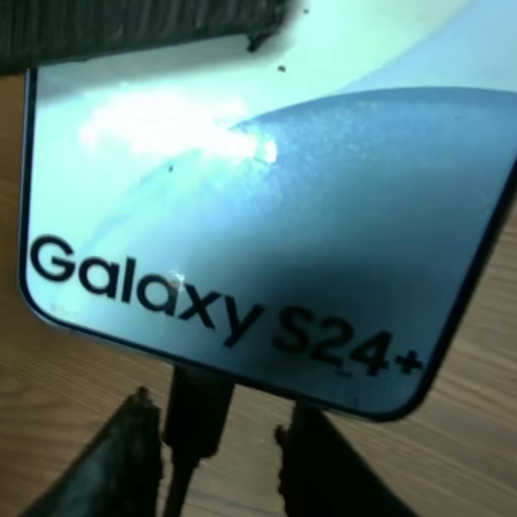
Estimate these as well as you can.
What move in the plane at right angles to the fingers makes the tool tip face the phone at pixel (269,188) head-on? No need to be exact. Reply in plain English. The move is 6 millimeters to the right and 48 millimeters up.
